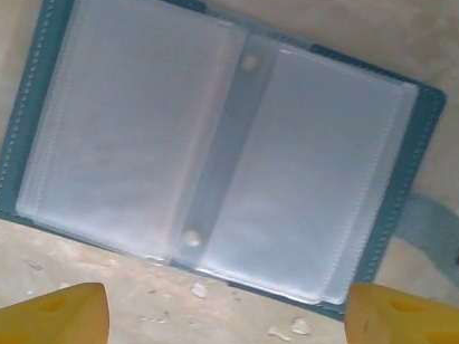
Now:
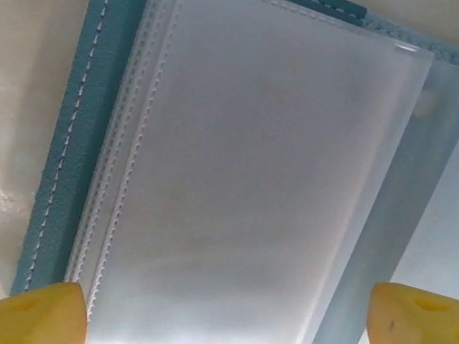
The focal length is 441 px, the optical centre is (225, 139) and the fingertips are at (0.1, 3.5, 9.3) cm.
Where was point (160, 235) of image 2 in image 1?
[83, 141]
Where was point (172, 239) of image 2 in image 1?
[90, 145]
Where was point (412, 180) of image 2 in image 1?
[241, 111]
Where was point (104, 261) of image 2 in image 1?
[49, 159]
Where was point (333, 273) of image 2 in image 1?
[194, 172]
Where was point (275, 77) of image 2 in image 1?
[150, 44]
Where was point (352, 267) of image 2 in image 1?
[207, 169]
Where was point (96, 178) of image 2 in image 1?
[44, 106]
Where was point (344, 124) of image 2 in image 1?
[194, 74]
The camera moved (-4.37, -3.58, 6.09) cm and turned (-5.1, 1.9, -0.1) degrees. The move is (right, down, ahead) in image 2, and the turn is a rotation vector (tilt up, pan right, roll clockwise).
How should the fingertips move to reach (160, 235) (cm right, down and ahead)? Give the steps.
In image 1: (83, 141)
Lens distortion: small
Without the rotation = (83, 141) rotated by (5.1, -1.9, 0.1) degrees = (66, 101)
Disparity in y = 101 - 235 = -134 px
Pixels from centre = 101 - 139 = -38 px
Depth = (focal length * move down - pixels from centre * move ahead) / disparity = (441 * (-3.58) - (-38) * 6.09) / (-134) = (-1578.78 - (-231.42)) / (-134) = -1347.36 / (-134) = 10.1 cm
Right of the camera = (x - centre x) * depth / focal length = (160 - 225) * 10.1 / 441 = -1.5 cm
Down from the camera = (y - centre y) * depth / focal length = (235 - 139) * 10.1 / 441 = 2.2 cm
From the fingertips = (right, down, depth) - fingertips = (-1.5, 2.2, 10.1) - (0.1, 3.5, 9.3) = (-1.6, -1.3, 0.8) cm
Between the fingers? maybe
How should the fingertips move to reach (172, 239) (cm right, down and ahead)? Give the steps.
In image 1: (90, 145)
Lens distortion: small
Without the rotation = (90, 145) rotated by (5.1, -1.9, 0.1) degrees = (73, 105)
Disparity in y = 105 - 239 = -134 px
Pixels from centre = 105 - 139 = -34 px
Depth = (focal length * move down - pixels from centre * move ahead) / disparity = (441 * (-3.58) - (-34) * 6.09) / (-134) = (-1578.78 - (-207.06)) / (-134) = -1371.72 / (-134) = 10.2 cm
Right of the camera = (x - centre x) * depth / focal length = (172 - 225) * 10.2 / 441 = -1.2 cm
Down from the camera = (y - centre y) * depth / focal length = (239 - 139) * 10.2 / 441 = 2.3 cm
From the fingertips = (right, down, depth) - fingertips = (-1.2, 2.3, 10.2) - (0.1, 3.5, 9.3) = (-1.3, -1.2, 0.9) cm
Between the fingers? maybe
